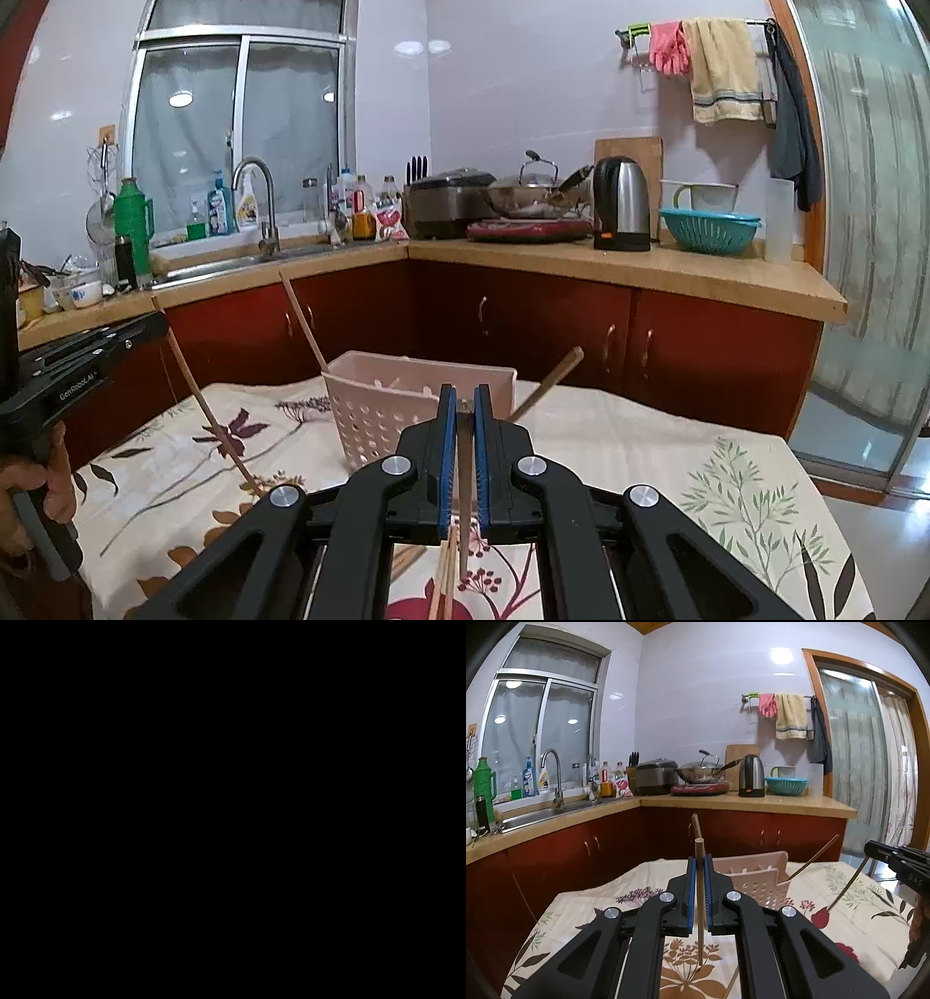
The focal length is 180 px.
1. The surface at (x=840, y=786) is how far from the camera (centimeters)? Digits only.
117.4
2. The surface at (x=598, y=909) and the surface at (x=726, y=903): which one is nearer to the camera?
surface at (x=726, y=903)
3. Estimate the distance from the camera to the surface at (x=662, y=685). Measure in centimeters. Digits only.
136.7
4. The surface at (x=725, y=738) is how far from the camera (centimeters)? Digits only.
127.7
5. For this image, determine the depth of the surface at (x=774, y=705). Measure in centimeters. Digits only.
97.5
